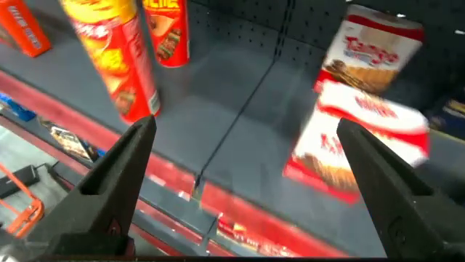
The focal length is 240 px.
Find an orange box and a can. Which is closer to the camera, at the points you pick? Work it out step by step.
Orange box: at (22, 33), depth ≈ 40.3 cm
Can: at (165, 11), depth ≈ 36.2 cm
Compare the depths: 36.2 < 40.3
Closer: can
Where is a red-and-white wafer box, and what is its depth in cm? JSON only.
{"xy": [317, 166], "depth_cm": 28.5}
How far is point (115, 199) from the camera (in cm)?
7.8
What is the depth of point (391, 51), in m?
0.378
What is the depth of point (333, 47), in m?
0.398
